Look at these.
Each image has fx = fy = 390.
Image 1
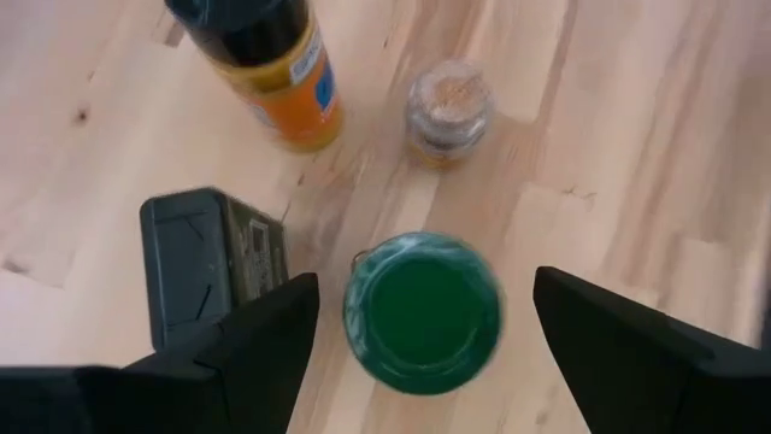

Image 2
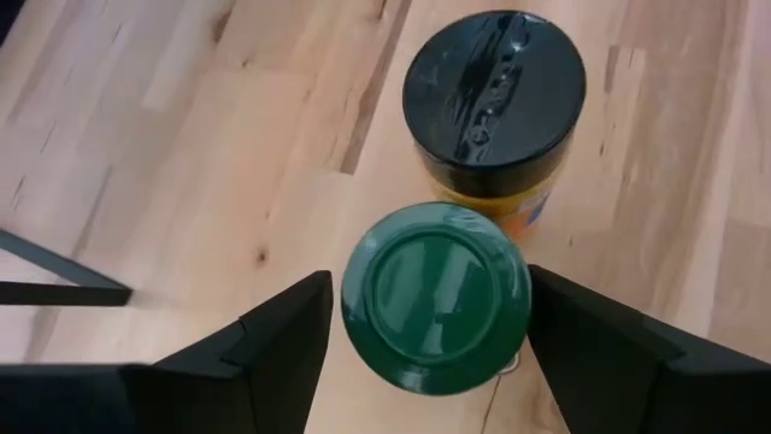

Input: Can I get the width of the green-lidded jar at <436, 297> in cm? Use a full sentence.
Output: The real width of the green-lidded jar at <436, 297> is roughly 4.4 cm.
